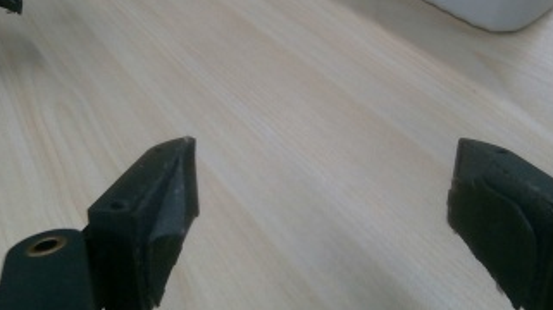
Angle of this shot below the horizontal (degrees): 58
